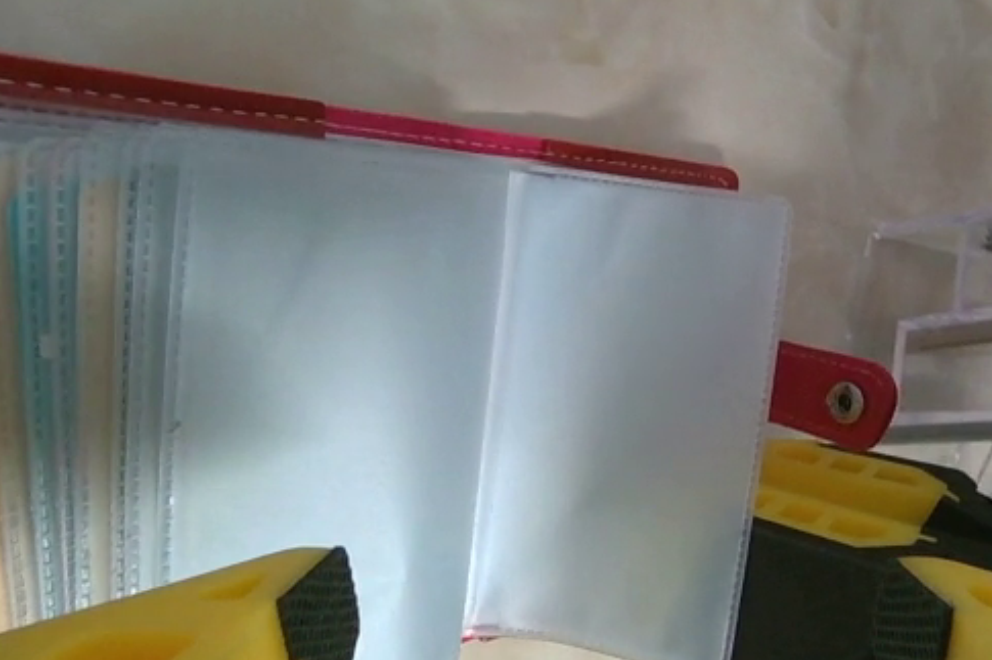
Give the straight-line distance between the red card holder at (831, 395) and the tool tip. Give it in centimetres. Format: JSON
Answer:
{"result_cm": 10.1}
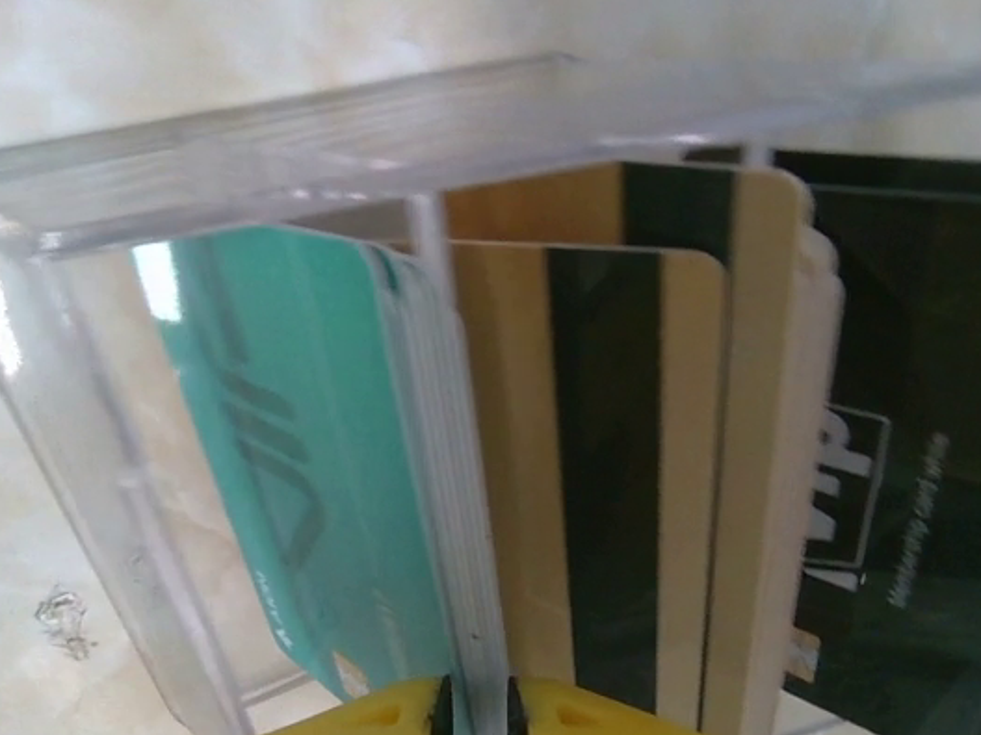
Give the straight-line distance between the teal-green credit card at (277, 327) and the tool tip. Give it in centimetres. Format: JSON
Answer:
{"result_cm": 5.4}
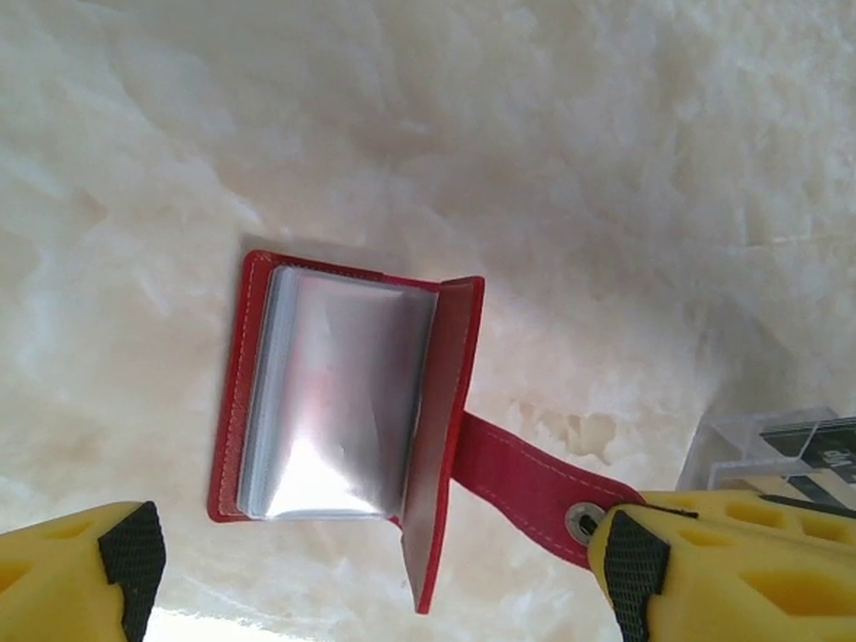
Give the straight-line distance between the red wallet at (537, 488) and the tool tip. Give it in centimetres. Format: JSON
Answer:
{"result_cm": 5.7}
